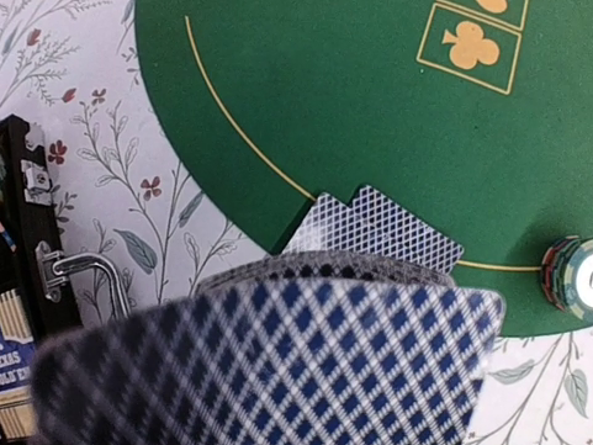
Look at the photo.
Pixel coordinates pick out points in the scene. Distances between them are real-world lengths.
Based on this photo, what's the distance between the spot at <374, 44> and the spot at <488, 28>?
=> about 2.7 in
How far back from the lens is the spot at <197, 200>?
=> about 8.9 in
closer one? the spot at <31, 5> / the spot at <178, 271>
=> the spot at <178, 271>
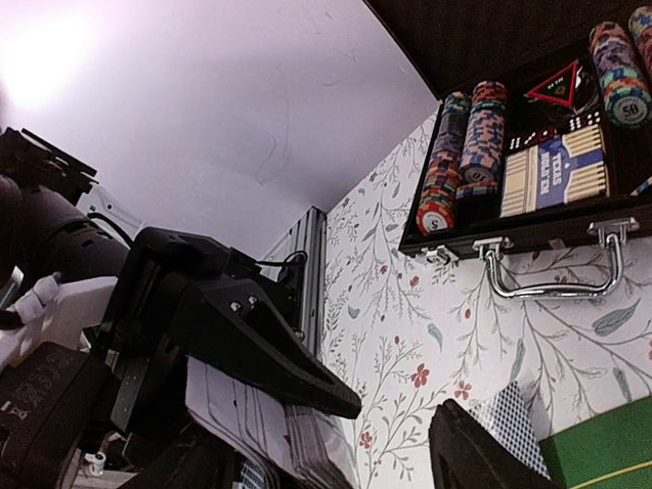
Based on this photo, what's the distance between the spot at <402, 410> and the spot at <368, 276>?
=> about 6.8 in
How far back from the lens is the spot at <590, 204>?
=> about 6.7 in
closer one? the spot at <257, 268> / the spot at <159, 317>
=> the spot at <159, 317>
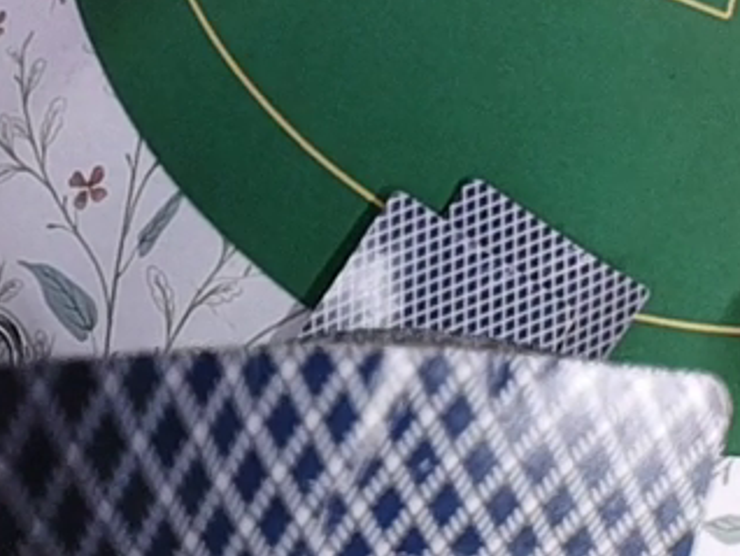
Based on this photo, what's the distance between the spot at <573, 91> and the spot at <492, 324>?
=> about 2.9 in
How far back from the lens is the spot at <492, 324>?
=> about 8.5 in
